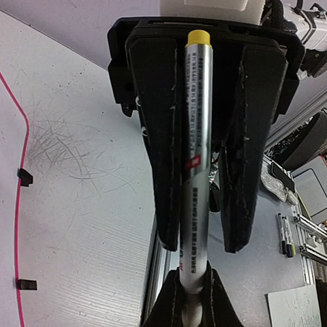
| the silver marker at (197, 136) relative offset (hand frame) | right 0.1 centimeters, up 6.1 centimeters, forward 1.0 centimeters |
